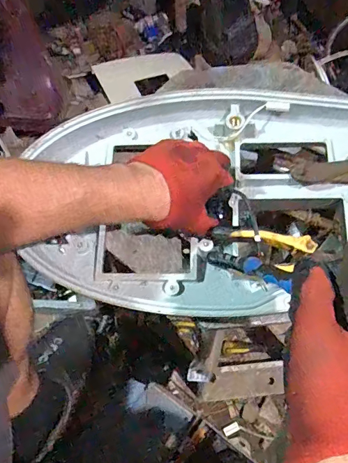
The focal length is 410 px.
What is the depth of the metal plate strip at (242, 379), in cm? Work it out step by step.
Edges: (202, 387), (283, 378)
True size ≈ 15.5 cm
Size in pixels = sqrt((283 - 202)^2 + (387 - 378)^2) = 81 px
Depth = focal length * true size / size in pixels = 410 * 15.5 / 81 = 78.5 cm
